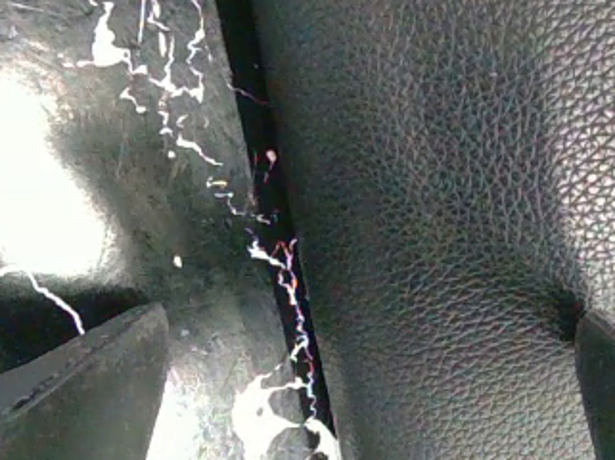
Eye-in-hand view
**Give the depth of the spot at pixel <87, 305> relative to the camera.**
about 5.9 in

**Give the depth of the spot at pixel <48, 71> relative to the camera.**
about 5.5 in

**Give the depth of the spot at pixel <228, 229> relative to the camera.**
about 6.4 in

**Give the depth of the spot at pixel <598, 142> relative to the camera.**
about 5.4 in

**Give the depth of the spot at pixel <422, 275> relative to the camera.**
about 5.8 in

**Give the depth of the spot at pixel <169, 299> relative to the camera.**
about 6.2 in

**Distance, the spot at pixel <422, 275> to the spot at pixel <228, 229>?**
about 1.7 in

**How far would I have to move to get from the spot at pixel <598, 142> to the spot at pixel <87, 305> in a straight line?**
about 4.1 in

